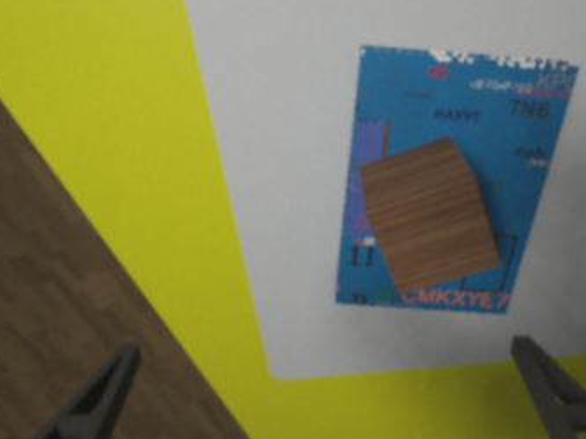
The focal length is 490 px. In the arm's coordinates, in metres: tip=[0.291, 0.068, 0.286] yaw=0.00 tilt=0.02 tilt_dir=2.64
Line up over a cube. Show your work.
Cube: at (428, 215)
Going straight down, the gripper lands at: (326, 97)
Gap right in the picture ≈ 0.049 m
Gap up in the picture ≈ -0.041 m
Picture right, in the arm's axes = (cos(yaw), sin(yaw)) = (cos(0.00), sin(0.00)) = (1.000, 0.000)
Picture up, in the arm's axes = (-sin(yaw), cos(yaw)) = (0.000, 1.000)
Move = gap right · picture right + gap up · picture up = 0.049 · (1.000, 0.000) + (-0.041) · (0.000, 1.000) = (0.049, -0.041) m
Goal = tip + move = (0.291, 0.068) + (0.049, -0.041) = (0.340, 0.027) m
Length of the move = √(0.049² + (-0.041)²) = 0.064 m
Lined up before the move (within 0.02 m)? 0.064 ≥ 0.02, so no
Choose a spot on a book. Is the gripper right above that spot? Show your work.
Book: at (490, 136)
Going straight down, the gripper lands at: (326, 97)
Gap right in the picture ≈ 0.095 m
Gap up in the picture ≈ -0.021 m
Picture right, in the arm's axes = (cos(yaw), sin(yaw)) = (cos(0.00), sin(0.00)) = (1.000, 0.000)
Picture up, in the arm's axes = (-sin(yaw), cos(yaw)) = (0.000, 1.000)
Move = gap right · picture right + gap up · picture up = 0.095 · (1.000, 0.000) + (-0.021) · (0.000, 1.000) = (0.095, -0.021) m
Goal = tip + move = (0.291, 0.068) + (0.095, -0.021) = (0.386, 0.047) m
Length of the move = √(0.095² + (-0.021)²) = 0.097 m
Lined up (within 0.02 m)? 0.097 ≥ 0.02, so no
